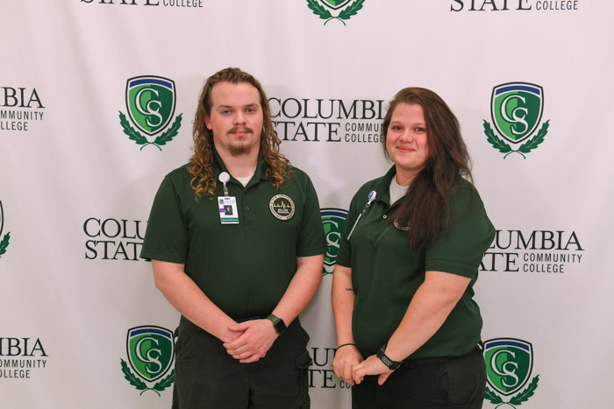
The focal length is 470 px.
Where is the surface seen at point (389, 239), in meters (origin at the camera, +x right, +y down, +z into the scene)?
(0.26, 0.11, 1.48)

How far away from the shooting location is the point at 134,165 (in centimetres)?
212

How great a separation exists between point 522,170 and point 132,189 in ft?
5.76

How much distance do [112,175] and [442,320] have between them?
1.55 m

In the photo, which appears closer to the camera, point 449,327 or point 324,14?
point 449,327

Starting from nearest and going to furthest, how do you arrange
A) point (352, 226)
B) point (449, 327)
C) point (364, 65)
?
point (449, 327) < point (352, 226) < point (364, 65)

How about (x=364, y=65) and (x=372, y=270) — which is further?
(x=364, y=65)

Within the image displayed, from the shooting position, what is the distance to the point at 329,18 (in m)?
2.05

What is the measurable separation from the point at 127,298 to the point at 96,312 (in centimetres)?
15

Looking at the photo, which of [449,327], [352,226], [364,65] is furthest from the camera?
[364,65]

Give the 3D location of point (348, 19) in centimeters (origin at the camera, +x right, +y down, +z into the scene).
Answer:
(18, -81, 204)

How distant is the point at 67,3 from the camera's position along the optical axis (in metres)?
2.05

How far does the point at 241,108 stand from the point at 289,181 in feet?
1.07

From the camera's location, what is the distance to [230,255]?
1.65 meters

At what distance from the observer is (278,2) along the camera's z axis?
2.05m

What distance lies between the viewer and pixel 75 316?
7.07 ft

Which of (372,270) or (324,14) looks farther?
(324,14)

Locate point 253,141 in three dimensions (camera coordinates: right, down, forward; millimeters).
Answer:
(-194, -231, 1711)

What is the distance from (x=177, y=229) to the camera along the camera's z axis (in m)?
1.65

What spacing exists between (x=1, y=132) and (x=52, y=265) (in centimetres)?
64

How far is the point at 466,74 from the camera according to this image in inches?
80.4

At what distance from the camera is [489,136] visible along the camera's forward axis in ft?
6.79

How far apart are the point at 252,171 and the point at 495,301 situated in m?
1.26
